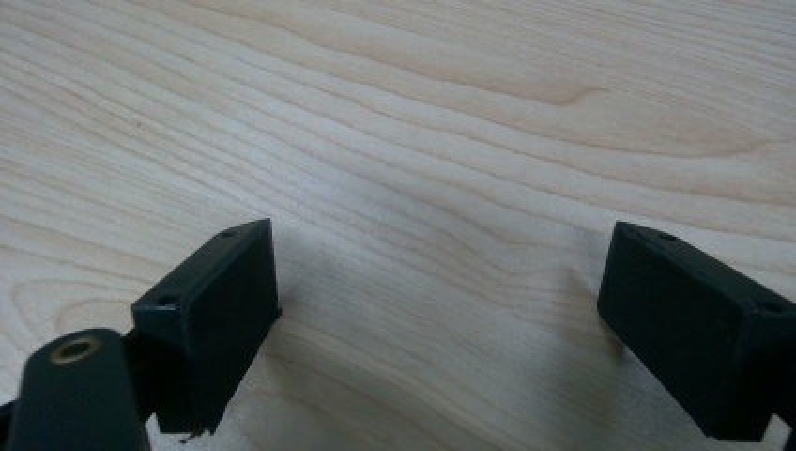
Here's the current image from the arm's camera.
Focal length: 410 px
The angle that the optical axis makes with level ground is 62°.
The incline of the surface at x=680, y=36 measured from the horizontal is 0°.
